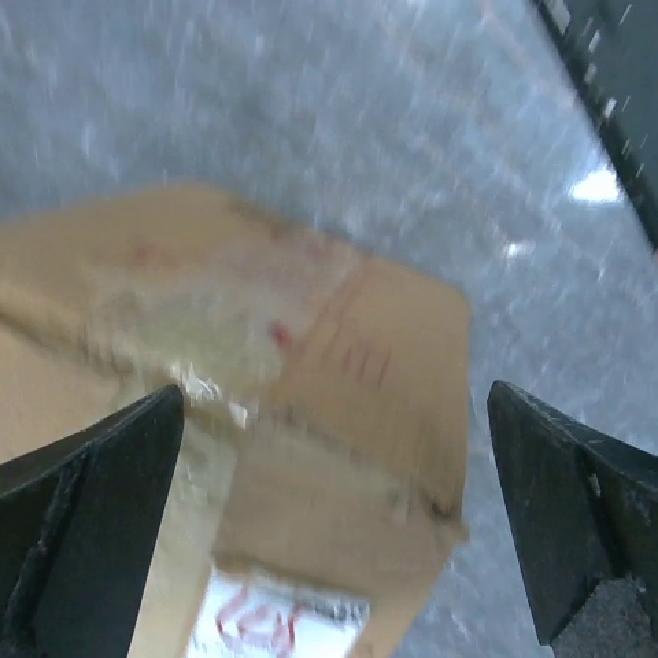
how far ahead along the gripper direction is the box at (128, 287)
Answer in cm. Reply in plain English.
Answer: Looking down the gripper's axis, the fingertips are behind the box by 4.4 cm.
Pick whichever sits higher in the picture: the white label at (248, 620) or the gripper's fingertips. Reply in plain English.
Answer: In the picture, the gripper's fingertips appear higher than the white label at (248, 620).
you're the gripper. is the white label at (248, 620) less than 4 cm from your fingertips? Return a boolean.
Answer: False
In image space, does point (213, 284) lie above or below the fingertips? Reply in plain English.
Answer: Point (213, 284) appears above the fingertips in the 2D image.
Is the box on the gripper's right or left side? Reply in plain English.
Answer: To center on the box, the arm must translate left.
